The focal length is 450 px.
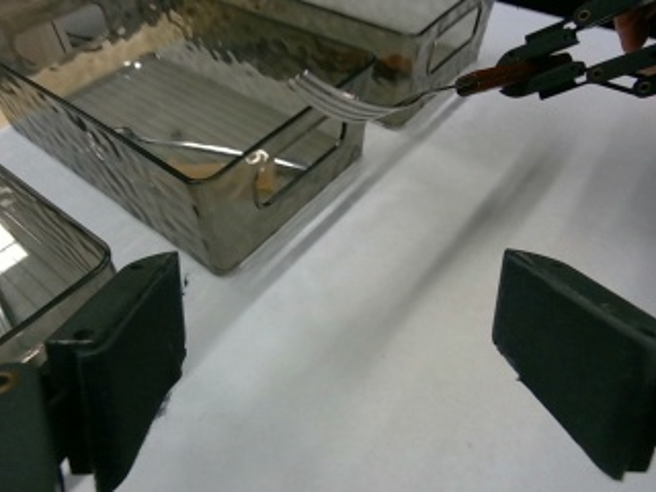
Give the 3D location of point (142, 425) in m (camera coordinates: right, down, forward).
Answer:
(-0.032, 0.031, 0.075)

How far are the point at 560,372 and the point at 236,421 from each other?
6.51 inches

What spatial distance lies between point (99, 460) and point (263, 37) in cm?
32.1

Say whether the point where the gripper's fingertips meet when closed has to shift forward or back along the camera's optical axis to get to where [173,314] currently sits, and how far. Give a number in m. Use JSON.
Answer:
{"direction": "back", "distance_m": 0.025}

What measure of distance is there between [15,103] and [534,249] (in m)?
0.367

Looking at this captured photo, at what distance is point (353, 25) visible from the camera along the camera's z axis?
1.035 feet

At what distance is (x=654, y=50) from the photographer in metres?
0.224

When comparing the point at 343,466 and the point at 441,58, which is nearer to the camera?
the point at 343,466

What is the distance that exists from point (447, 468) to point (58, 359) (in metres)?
0.185

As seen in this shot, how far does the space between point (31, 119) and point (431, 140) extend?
294 millimetres

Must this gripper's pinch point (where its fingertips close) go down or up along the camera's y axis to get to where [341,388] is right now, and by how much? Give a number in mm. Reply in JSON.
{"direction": "down", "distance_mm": 63}

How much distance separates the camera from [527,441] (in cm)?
20.8

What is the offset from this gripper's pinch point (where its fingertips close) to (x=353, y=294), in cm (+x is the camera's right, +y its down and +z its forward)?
(1.1, 2.0, 14.3)

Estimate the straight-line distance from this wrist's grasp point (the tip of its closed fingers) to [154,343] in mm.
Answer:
50

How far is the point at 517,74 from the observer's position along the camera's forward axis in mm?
253

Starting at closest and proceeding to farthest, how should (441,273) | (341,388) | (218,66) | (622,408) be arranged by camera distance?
(622,408)
(341,388)
(441,273)
(218,66)

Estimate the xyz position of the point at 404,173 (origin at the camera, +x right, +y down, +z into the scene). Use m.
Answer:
(0.055, -0.052, 0.324)

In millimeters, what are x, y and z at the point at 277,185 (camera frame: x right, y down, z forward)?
(-30, -36, 266)

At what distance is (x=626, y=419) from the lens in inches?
2.74

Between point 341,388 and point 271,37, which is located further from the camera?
point 271,37

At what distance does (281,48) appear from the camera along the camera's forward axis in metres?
0.322

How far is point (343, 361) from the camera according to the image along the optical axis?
231 millimetres

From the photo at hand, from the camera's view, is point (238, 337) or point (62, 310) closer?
point (62, 310)

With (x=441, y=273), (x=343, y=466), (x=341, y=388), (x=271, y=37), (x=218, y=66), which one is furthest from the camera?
(x=218, y=66)

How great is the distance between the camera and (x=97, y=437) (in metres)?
0.064

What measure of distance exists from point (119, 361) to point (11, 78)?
0.298 m

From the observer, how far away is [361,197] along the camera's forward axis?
0.307 metres
